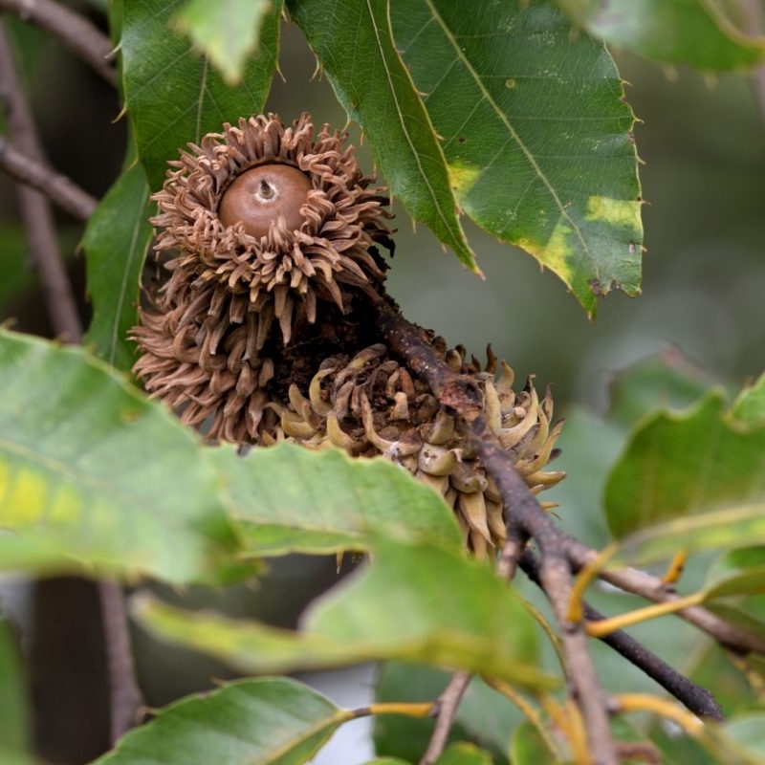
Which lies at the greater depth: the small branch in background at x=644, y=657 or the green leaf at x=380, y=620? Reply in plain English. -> Checking the small branch in background at x=644, y=657 against the green leaf at x=380, y=620, the farther from the camera turns out to be the small branch in background.
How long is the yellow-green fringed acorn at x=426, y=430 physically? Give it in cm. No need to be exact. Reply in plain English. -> The longest measurement of the yellow-green fringed acorn at x=426, y=430 is around 5 cm.
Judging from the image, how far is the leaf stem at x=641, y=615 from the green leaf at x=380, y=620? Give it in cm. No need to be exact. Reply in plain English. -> The real-world distance between the leaf stem at x=641, y=615 and the green leaf at x=380, y=620 is approximately 5 cm.
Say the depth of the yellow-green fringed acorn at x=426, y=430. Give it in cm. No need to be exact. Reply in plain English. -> Seen from the camera, the yellow-green fringed acorn at x=426, y=430 lies at a depth of 27 cm.
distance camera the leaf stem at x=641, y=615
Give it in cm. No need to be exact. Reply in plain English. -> The leaf stem at x=641, y=615 sits 23 cm from the camera.
